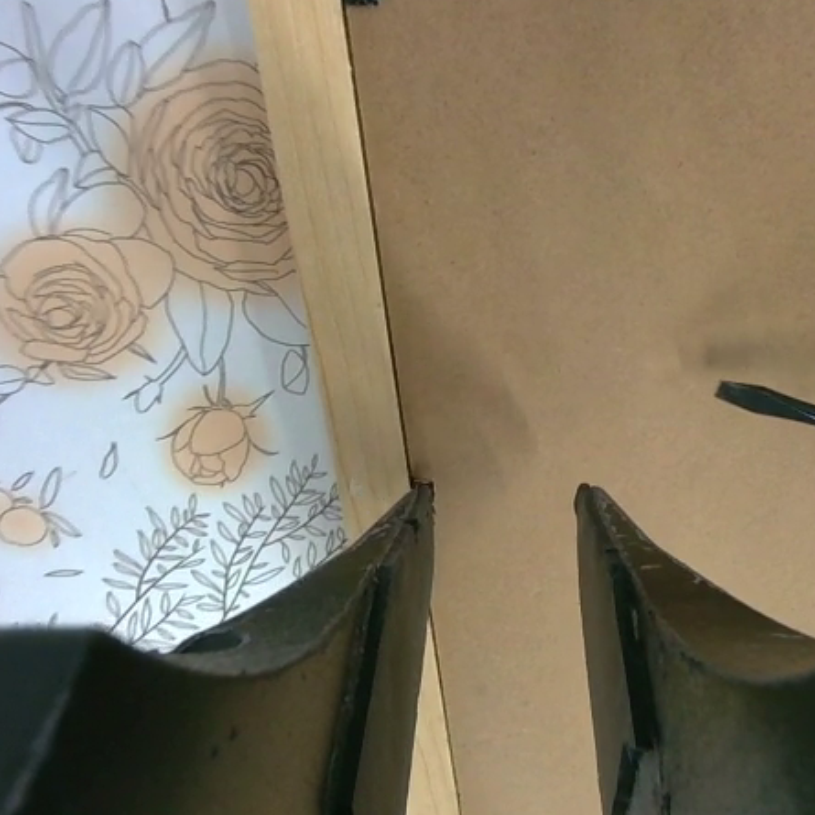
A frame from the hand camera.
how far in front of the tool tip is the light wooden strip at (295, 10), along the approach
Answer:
49 mm.
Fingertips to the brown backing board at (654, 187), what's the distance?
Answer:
76 mm.
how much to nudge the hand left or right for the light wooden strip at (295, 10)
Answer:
35 mm to the left.
